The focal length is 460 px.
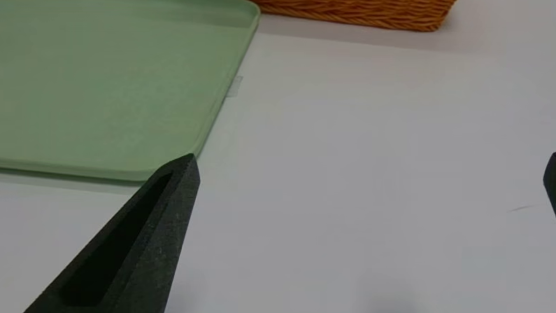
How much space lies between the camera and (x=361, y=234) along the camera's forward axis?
241 millimetres

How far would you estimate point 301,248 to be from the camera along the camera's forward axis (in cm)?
23.3

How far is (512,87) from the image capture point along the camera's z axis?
370 mm

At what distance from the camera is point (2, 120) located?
314mm

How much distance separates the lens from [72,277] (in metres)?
0.080

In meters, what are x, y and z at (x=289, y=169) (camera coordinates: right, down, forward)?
(0.008, 0.008, 0.283)

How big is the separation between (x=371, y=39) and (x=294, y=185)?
0.724ft

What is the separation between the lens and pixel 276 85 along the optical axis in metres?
0.361

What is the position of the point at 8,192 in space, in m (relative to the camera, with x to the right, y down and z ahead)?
(-0.146, 0.021, 0.264)

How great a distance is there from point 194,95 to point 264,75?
0.201 feet

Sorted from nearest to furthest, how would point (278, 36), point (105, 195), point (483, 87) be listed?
point (105, 195) < point (483, 87) < point (278, 36)

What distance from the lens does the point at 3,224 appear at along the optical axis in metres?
0.246

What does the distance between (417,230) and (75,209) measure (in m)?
0.185

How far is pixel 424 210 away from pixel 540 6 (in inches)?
16.23

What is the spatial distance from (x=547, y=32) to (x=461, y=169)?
0.284m

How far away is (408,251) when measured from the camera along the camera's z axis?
0.760 feet

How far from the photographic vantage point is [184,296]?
211 mm

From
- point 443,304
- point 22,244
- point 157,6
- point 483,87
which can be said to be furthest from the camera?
point 157,6

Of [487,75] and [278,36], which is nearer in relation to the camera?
[487,75]

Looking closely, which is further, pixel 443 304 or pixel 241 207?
pixel 241 207

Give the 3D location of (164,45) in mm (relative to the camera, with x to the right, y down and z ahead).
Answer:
(-93, -92, 401)

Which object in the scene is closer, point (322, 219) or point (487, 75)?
point (322, 219)

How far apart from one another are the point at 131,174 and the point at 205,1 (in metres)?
0.252
